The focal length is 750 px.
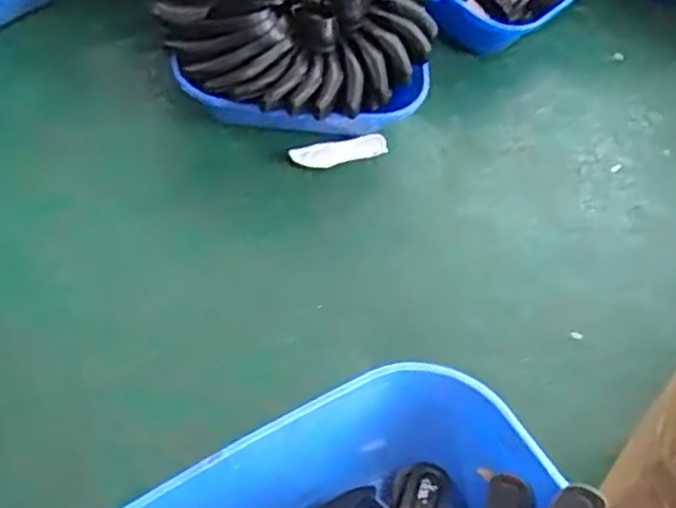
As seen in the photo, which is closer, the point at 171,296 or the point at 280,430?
the point at 280,430

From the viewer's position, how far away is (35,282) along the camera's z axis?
65.92 inches

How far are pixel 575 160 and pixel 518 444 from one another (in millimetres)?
1097

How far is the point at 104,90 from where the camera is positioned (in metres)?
1.81

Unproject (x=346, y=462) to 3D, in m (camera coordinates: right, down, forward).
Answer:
(0.009, 0.253, 0.886)

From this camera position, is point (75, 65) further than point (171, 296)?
Yes

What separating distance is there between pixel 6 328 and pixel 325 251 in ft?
2.39

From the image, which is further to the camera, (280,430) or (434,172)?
(434,172)

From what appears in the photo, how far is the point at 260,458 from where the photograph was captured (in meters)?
0.82

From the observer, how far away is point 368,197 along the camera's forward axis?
1.72 metres

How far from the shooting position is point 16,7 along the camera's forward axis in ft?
6.07

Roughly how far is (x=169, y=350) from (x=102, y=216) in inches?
14.83

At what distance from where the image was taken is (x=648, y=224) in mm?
1773

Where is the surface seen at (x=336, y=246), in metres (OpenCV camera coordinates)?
(-0.005, -0.012, 1.666)

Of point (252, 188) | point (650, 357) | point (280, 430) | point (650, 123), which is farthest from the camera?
point (650, 123)

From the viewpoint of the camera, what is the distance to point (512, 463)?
90.6cm

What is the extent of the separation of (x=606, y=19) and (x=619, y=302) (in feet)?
2.64

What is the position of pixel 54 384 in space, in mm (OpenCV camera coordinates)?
(-603, 278, 1529)

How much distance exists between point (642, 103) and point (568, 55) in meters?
0.23

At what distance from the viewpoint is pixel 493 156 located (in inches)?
72.33

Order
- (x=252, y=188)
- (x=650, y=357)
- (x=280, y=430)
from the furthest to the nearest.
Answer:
(x=252, y=188), (x=650, y=357), (x=280, y=430)

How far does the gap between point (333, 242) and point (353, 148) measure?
9.80 inches

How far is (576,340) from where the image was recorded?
1565 mm
